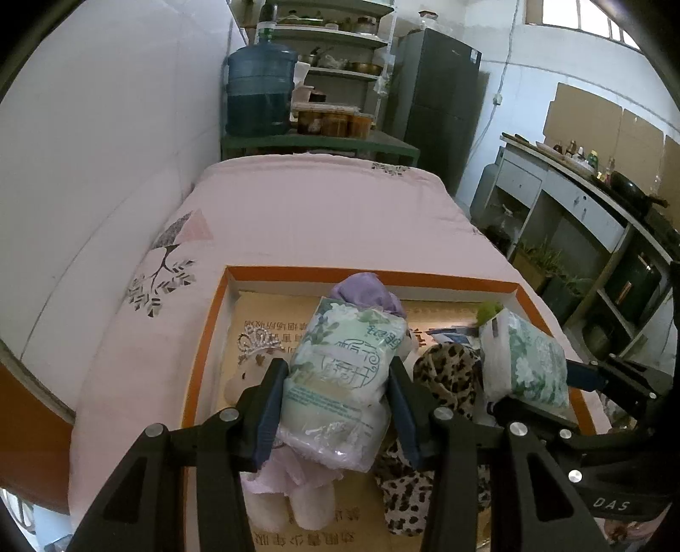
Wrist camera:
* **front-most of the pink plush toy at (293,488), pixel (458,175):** pink plush toy at (293,488)
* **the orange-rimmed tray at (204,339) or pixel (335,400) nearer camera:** pixel (335,400)
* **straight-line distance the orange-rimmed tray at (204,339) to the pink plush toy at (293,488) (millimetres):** 105
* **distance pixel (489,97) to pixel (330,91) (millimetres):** 1381
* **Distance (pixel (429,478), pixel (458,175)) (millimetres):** 2594
